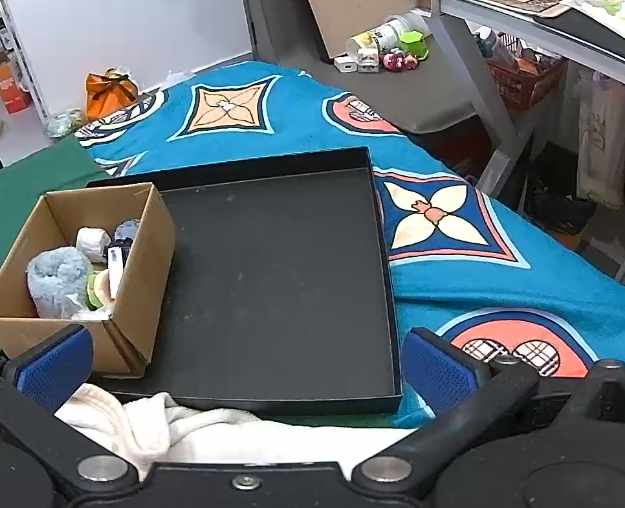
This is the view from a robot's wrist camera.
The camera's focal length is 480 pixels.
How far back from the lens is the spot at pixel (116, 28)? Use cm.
156.1 centimetres.
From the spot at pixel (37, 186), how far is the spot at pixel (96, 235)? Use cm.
30.5 centimetres.
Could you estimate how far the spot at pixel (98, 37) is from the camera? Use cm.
153.7 centimetres.
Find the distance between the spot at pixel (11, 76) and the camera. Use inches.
74.8 inches.
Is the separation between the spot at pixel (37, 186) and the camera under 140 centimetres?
Yep.
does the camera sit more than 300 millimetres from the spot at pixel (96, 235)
Yep.
